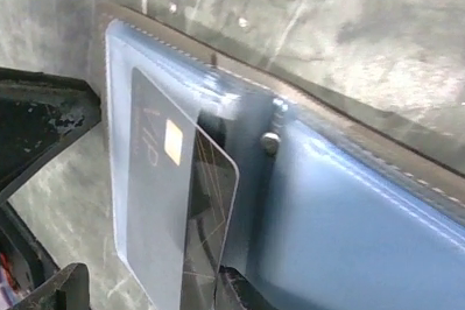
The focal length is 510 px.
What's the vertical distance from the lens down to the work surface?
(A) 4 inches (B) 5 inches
A

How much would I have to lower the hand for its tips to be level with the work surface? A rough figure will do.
1 inch

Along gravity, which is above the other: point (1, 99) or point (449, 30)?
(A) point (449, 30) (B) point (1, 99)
B

